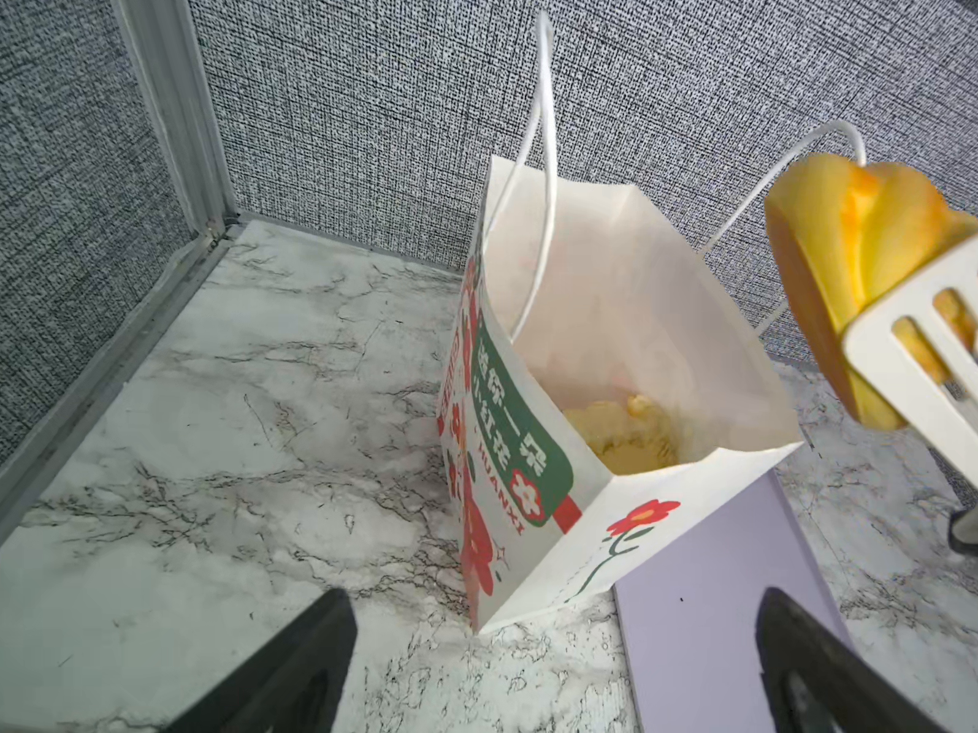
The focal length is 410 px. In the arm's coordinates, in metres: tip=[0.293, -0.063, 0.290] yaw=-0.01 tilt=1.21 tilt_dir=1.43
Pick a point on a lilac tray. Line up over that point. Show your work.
Lilac tray: at (690, 596)
Going straight down, the gripper lands at: (416, 707)
Error right in the picture: about 0.247 m
Error up in the picture: about 0.088 m
Picture right, in the arm's axes = (cos(yaw), sin(yaw)) = (cos(-0.01), sin(-0.01)) = (1.000, -0.010)
Picture up, in the arm's axes = (-sin(yaw), cos(yaw)) = (0.010, 1.000)
Move = error right * picture right + error up * picture up = 0.247 * (1.000, -0.010) + 0.088 * (0.010, 1.000) = (0.248, 0.086) m
New position = tip + move = (0.293, -0.063) + (0.248, 0.086) = (0.541, 0.023) m
Distance to move = sqrt(0.248^2 + 0.086^2) = 0.262 m
Lined up to begin with (within 0.02 m)? 0.262 >= 0.02, so no
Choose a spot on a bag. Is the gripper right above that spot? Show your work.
Bag: at (633, 323)
Going straight down, the gripper lands at: (416, 707)
Error right in the picture: about 0.099 m
Error up in the picture: about 0.211 m
Picture right, in the arm's axes = (cos(yaw), sin(yaw)) = (cos(-0.01), sin(-0.01)) = (1.000, -0.010)
Picture up, in the arm's axes = (-sin(yaw), cos(yaw)) = (0.010, 1.000)
Move = error right * picture right + error up * picture up = 0.099 * (1.000, -0.010) + 0.211 * (0.010, 1.000) = (0.101, 0.210) m
New position = tip + move = (0.293, -0.063) + (0.101, 0.210) = (0.394, 0.147) m
Distance to move = sqrt(0.101^2 + 0.210^2) = 0.233 m
Lined up (within 0.02 m)? 0.233 >= 0.02, so no
